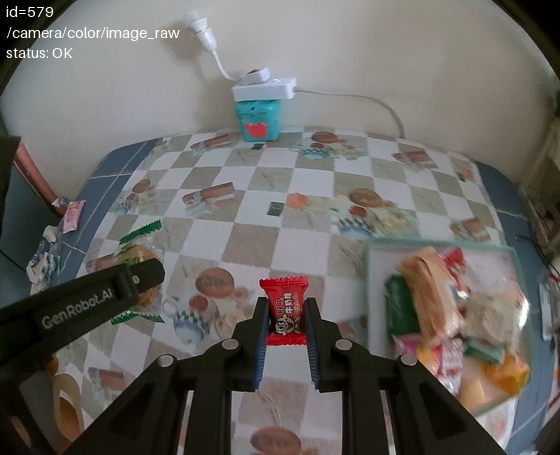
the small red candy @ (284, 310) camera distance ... 11 centimeters
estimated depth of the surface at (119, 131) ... 45 centimeters
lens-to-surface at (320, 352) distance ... 7 centimeters
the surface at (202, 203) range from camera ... 32 centimeters
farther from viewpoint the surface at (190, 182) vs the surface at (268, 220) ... the surface at (190, 182)
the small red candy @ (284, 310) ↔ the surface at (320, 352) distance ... 4 centimeters
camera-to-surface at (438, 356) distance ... 15 centimeters
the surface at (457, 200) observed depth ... 29 centimeters
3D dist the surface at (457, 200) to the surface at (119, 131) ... 89 centimeters
